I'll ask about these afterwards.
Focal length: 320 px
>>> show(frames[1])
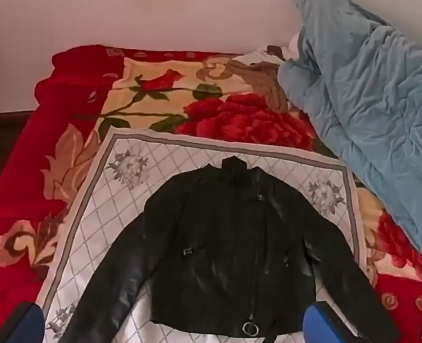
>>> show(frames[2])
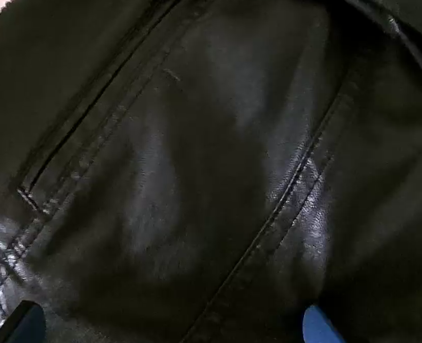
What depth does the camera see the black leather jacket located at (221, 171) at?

11.7 cm

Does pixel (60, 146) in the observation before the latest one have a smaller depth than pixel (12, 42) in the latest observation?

no

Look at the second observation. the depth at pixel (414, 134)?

11.1 cm

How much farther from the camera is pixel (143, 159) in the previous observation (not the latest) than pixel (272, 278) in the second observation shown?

86.3 cm

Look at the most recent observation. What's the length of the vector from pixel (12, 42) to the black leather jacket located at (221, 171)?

13.8 cm

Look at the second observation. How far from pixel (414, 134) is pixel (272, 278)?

8.3 cm

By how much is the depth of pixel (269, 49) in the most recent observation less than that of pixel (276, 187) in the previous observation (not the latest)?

80.4 cm

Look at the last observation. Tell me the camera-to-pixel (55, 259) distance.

11.4 cm

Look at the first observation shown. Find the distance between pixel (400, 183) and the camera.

98.5 cm

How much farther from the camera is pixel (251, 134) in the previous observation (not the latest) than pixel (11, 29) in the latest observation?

94.8 cm

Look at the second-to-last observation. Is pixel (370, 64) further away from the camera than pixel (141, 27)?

no

